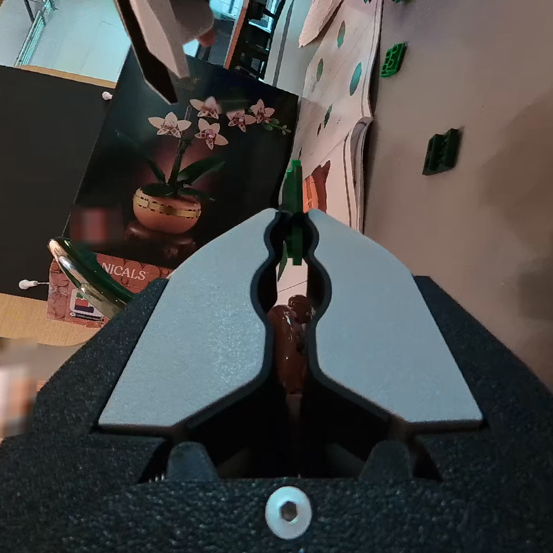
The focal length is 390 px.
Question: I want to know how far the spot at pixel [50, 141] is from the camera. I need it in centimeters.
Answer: I'd say 48.7 cm.

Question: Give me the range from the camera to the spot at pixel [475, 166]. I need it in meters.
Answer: Estimated at 0.138 m.

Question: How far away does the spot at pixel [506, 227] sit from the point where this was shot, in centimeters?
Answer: Roughly 11.9 cm.

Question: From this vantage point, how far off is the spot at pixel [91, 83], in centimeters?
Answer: Somewhere near 50.7 cm.

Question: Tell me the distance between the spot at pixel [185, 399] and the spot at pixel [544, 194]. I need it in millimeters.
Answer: About 109 mm apart.

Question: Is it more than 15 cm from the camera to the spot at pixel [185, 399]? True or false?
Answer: False.

